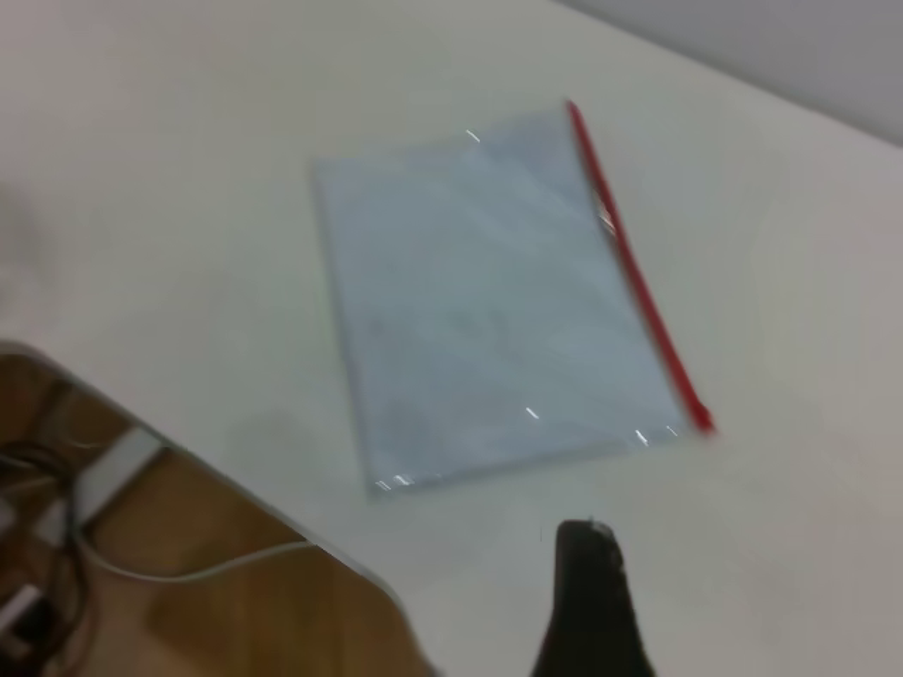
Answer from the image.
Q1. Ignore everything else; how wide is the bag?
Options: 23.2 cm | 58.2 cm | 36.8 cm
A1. 23.2 cm

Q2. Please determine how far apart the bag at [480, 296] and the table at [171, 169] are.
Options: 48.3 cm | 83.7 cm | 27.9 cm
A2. 27.9 cm

